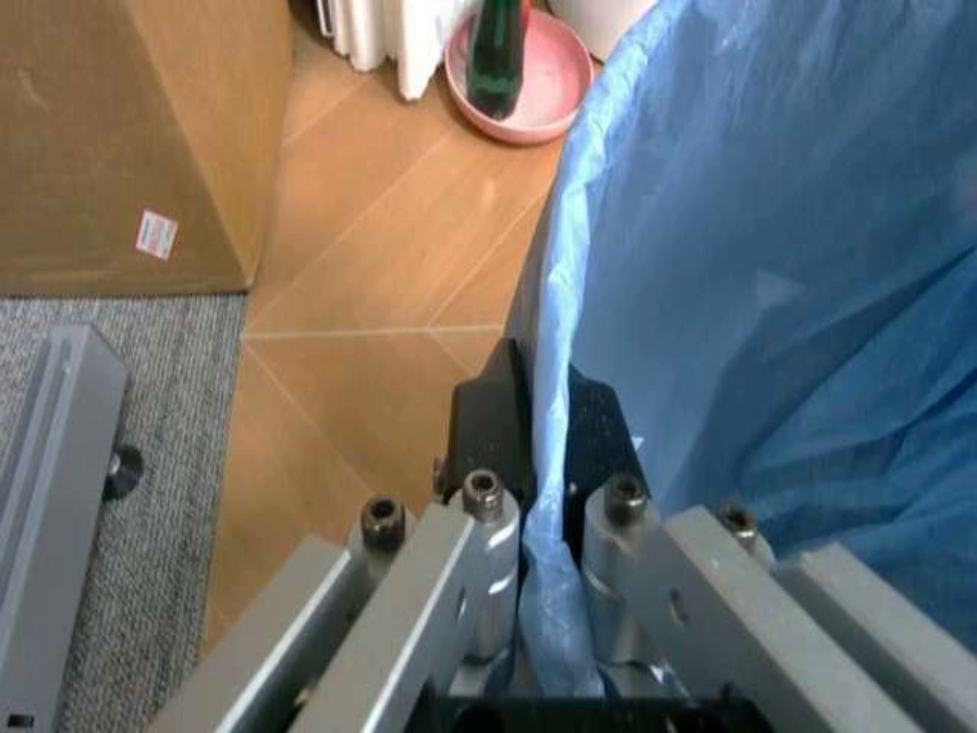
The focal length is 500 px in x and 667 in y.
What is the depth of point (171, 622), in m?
0.426
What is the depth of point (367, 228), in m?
0.599
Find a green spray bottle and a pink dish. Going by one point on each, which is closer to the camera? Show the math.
Green spray bottle: at (498, 48), depth ≈ 62.7 cm
Pink dish: at (527, 93), depth ≈ 69.9 cm
Compare the depths: 62.7 < 69.9
Answer: green spray bottle
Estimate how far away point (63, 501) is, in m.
0.376
